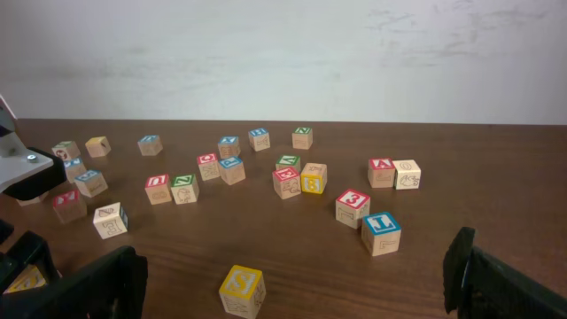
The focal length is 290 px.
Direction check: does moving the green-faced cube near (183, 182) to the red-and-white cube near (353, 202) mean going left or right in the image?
Right
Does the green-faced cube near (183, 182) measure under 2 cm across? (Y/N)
N
